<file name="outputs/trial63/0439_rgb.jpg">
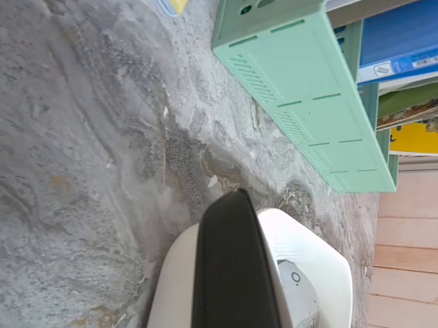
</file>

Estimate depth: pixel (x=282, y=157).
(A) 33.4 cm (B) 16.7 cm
A

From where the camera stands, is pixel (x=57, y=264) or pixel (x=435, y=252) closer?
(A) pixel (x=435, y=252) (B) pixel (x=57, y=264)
B

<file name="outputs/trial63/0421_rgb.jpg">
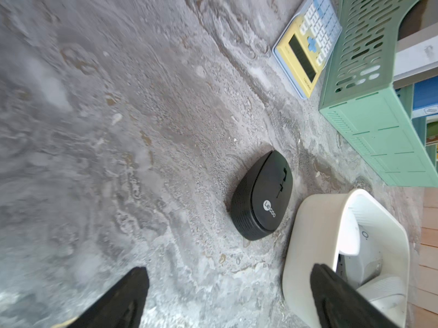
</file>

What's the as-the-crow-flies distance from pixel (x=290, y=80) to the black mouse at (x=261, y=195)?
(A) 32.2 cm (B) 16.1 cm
B

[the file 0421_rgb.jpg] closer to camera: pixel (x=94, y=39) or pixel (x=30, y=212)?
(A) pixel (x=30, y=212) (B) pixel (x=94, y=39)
A

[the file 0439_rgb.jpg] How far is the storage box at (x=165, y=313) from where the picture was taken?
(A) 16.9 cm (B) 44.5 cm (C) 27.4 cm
A

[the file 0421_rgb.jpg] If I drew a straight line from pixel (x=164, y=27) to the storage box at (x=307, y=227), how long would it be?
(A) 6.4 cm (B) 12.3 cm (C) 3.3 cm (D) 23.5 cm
D

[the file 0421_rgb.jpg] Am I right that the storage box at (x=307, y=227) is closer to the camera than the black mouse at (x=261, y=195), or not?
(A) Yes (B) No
B

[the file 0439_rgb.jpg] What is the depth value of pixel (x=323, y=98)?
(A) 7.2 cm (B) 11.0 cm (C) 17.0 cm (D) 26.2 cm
D

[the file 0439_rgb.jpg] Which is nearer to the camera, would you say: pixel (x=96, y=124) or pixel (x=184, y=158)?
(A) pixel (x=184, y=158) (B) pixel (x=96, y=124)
B

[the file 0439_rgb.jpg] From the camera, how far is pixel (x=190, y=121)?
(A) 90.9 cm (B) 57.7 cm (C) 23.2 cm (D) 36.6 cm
C

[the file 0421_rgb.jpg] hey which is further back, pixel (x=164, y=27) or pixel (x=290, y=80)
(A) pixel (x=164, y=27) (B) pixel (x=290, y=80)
B

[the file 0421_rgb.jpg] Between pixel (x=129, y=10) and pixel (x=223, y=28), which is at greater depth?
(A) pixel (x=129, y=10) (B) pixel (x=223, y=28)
B

